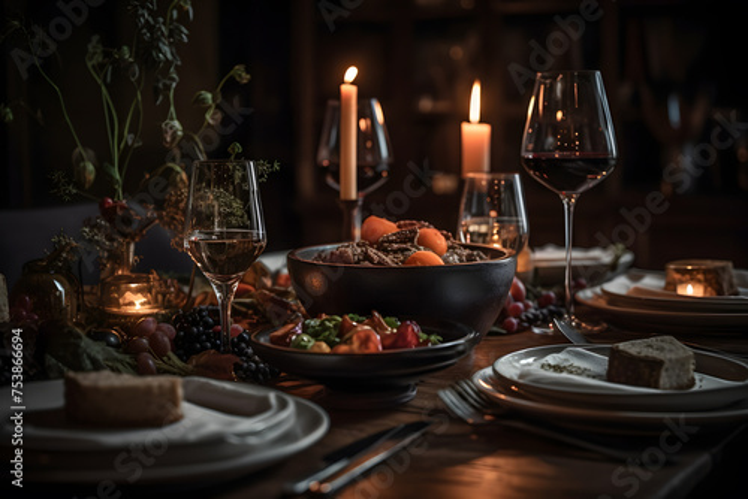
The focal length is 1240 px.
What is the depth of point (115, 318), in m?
1.232
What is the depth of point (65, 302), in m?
1.183
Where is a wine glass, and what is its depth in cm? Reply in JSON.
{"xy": [569, 145], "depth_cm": 126.5}
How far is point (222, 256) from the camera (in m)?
1.084
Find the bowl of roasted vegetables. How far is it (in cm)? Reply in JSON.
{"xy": [404, 274], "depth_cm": 112.0}
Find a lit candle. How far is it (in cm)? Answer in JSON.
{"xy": [347, 136], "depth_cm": 135.0}
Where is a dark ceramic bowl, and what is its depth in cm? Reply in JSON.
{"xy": [373, 362], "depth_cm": 95.1}
